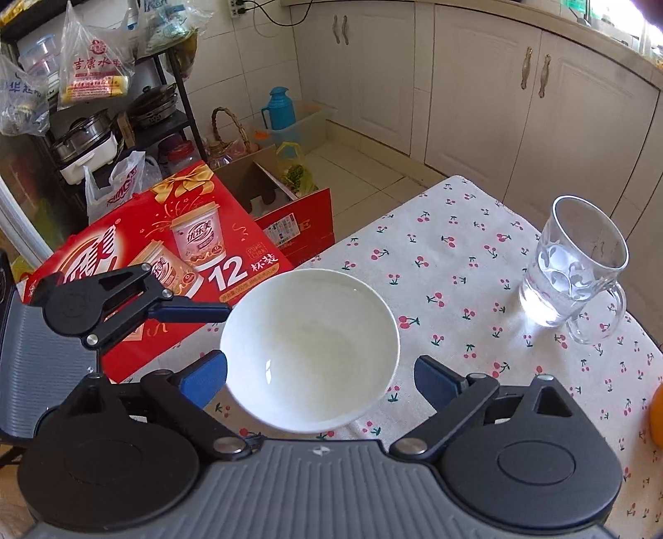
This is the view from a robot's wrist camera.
A string stretched from point (104, 336) to point (420, 198) would measure 33.7 centimeters.
A straight line from point (536, 367) to point (75, 274) would be 58.7 centimeters long.
The vector from point (530, 353) to point (289, 92) has a length of 171.4 centimeters.
The camera's distance to point (530, 353) comes out to 21.4 centimeters.
